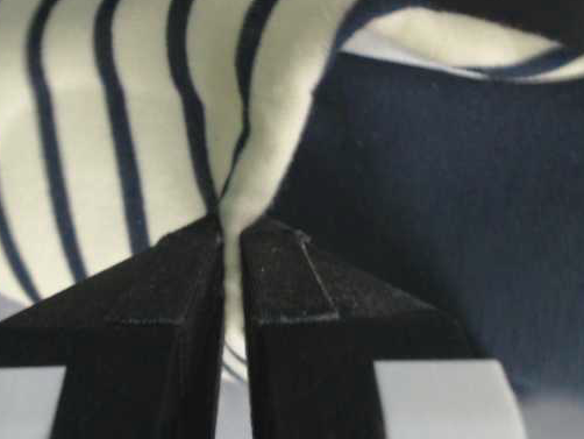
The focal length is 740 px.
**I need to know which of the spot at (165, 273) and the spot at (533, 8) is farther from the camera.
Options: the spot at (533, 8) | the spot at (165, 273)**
the spot at (533, 8)

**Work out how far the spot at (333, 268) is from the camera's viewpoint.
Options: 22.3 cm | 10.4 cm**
10.4 cm

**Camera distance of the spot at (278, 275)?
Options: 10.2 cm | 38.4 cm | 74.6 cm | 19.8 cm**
10.2 cm

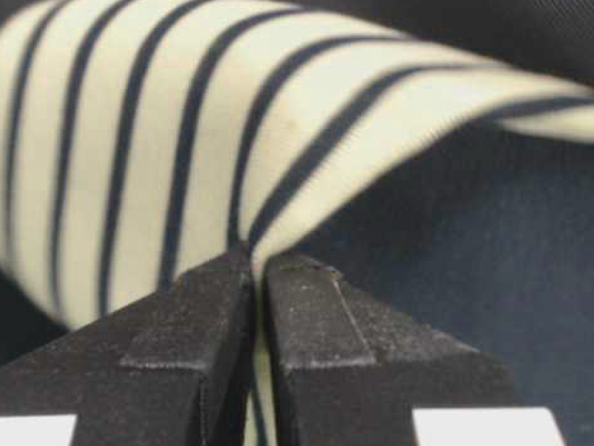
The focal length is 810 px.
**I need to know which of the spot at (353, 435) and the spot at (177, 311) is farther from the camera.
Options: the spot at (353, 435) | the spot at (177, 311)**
the spot at (177, 311)

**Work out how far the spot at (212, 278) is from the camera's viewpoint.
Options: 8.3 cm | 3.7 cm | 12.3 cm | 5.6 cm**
12.3 cm

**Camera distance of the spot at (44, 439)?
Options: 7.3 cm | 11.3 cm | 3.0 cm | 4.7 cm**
7.3 cm

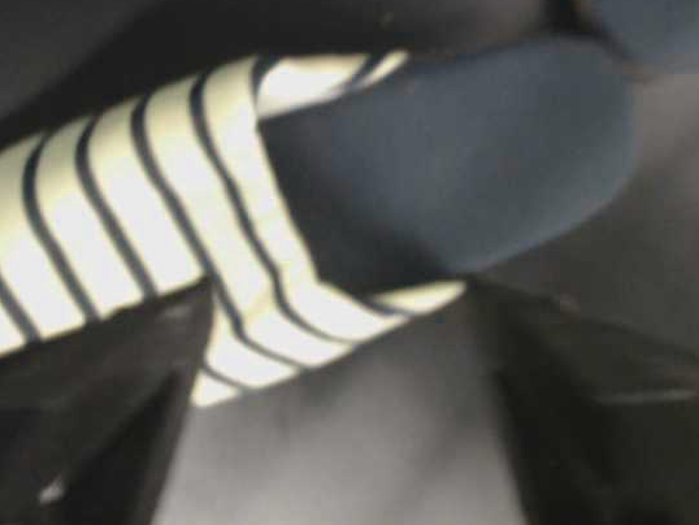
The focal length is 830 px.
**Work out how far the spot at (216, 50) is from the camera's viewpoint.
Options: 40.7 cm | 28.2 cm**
28.2 cm

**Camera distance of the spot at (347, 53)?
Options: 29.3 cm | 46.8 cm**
29.3 cm

